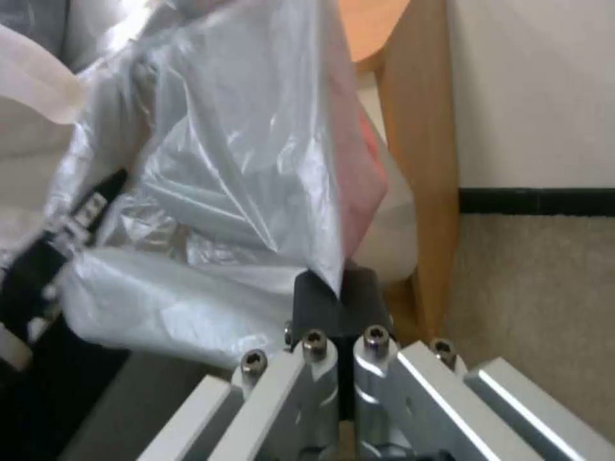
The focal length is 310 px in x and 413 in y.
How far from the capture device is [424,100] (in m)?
0.487

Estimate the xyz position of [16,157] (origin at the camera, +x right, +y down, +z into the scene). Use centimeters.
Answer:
(-36.1, -6.8, 38.2)

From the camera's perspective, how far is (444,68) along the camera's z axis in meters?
0.590

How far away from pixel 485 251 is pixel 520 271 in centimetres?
7.6

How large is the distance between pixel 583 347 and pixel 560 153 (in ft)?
0.949

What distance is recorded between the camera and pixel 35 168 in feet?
1.307

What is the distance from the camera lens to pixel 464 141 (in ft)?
2.300

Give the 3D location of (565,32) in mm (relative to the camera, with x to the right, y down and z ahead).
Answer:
(436, -251, 520)

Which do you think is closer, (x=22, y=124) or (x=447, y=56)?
(x=22, y=124)

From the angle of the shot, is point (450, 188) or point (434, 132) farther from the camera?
point (450, 188)

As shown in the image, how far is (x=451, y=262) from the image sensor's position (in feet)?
2.312

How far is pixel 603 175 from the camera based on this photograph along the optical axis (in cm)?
60.9

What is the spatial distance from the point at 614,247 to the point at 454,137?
336mm

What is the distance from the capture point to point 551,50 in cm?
54.1

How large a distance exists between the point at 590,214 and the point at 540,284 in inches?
7.00

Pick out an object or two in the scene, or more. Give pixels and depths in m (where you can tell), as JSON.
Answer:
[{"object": "black skirting board", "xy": [538, 200], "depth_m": 0.689}, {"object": "pinkish-red band", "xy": [362, 172]}, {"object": "bag", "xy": [243, 166]}]

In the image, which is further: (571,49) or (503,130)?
(503,130)

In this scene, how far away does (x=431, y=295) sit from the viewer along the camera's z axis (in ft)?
1.858
